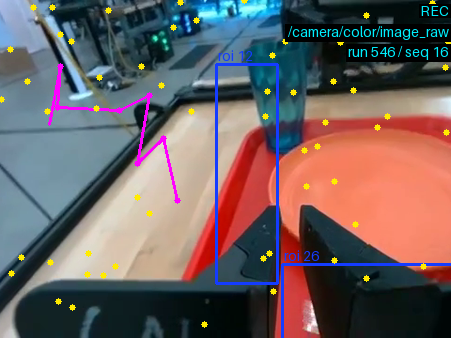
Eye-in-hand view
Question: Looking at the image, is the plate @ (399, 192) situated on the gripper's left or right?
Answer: right

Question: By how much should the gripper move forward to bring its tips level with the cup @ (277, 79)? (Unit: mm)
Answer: about 341 millimeters

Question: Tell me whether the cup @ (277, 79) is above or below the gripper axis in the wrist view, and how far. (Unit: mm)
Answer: up: 32 millimeters

